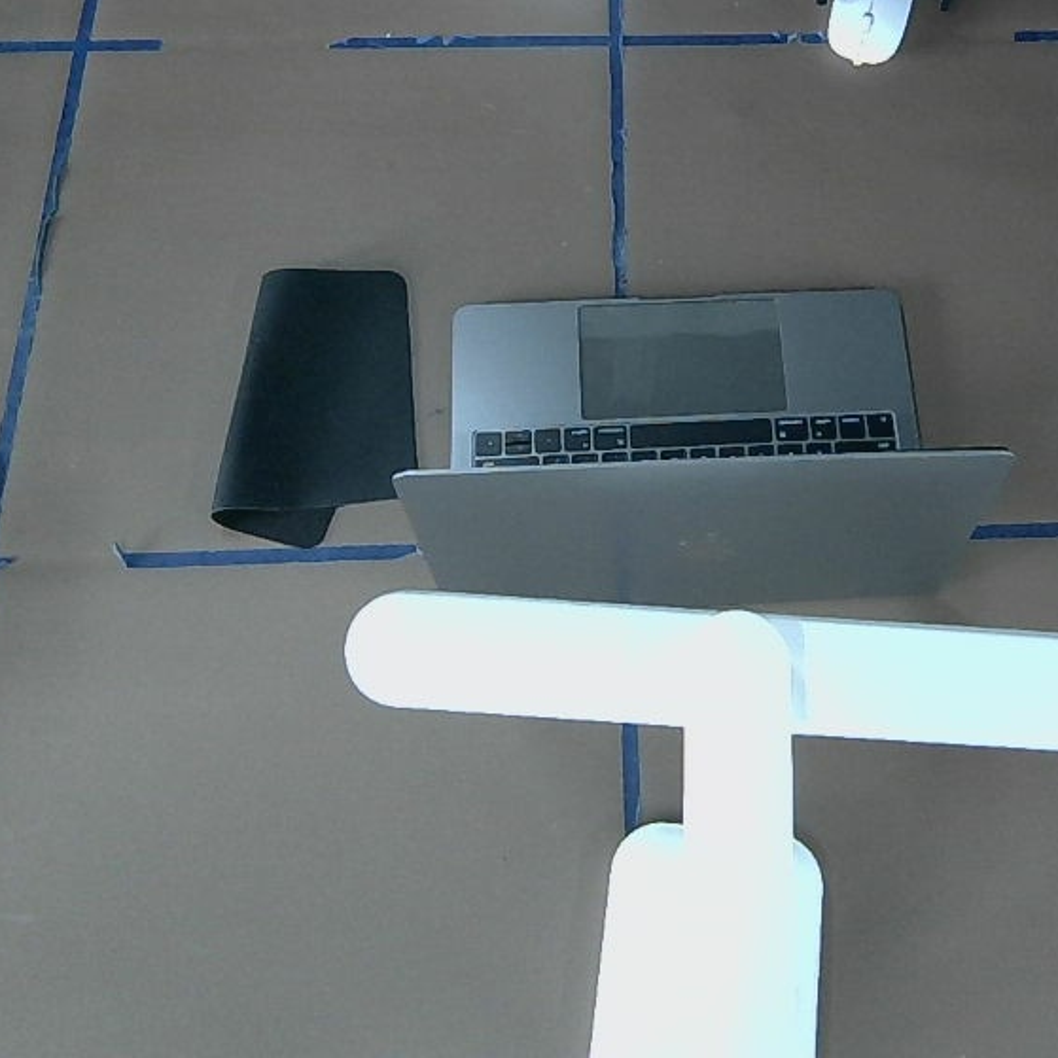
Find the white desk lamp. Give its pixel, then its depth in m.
(712, 930), 0.422 m
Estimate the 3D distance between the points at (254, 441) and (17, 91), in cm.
35.3
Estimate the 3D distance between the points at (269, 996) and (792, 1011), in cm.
43.3
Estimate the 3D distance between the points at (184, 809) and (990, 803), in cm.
47.3
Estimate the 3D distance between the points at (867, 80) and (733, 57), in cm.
10.4
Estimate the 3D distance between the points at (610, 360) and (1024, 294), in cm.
29.6
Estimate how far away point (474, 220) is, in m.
0.926
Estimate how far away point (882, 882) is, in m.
0.759
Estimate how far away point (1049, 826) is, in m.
0.777
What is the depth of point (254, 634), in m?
0.806
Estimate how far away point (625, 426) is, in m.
0.853
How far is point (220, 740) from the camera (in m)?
0.778
